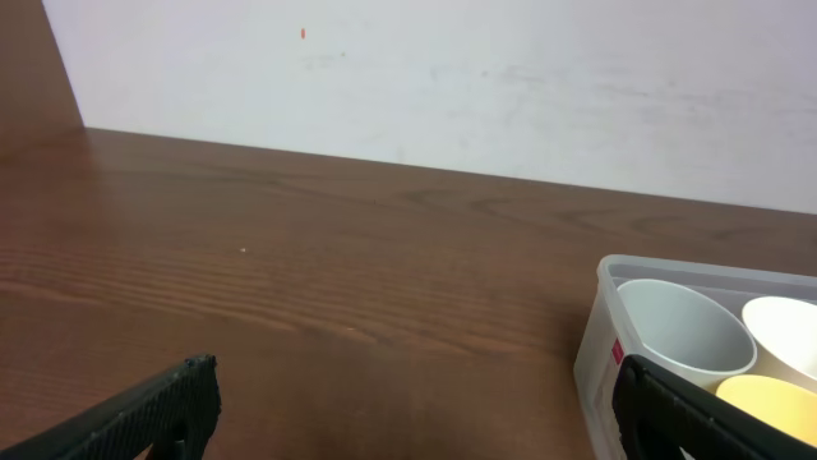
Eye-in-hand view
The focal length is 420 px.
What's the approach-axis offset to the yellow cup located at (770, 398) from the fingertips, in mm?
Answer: 78 millimeters
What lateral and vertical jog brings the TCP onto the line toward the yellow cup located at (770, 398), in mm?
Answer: 181 millimeters right; 94 millimeters down
